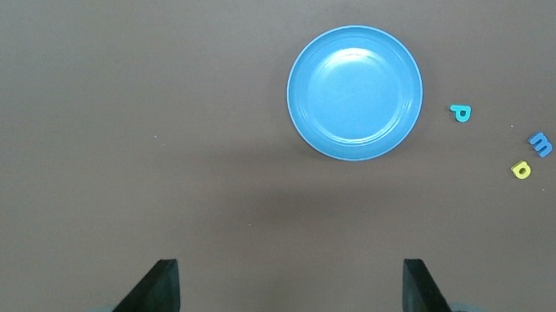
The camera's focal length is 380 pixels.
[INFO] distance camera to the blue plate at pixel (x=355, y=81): 567 millimetres
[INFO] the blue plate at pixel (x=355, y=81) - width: 196 millimetres
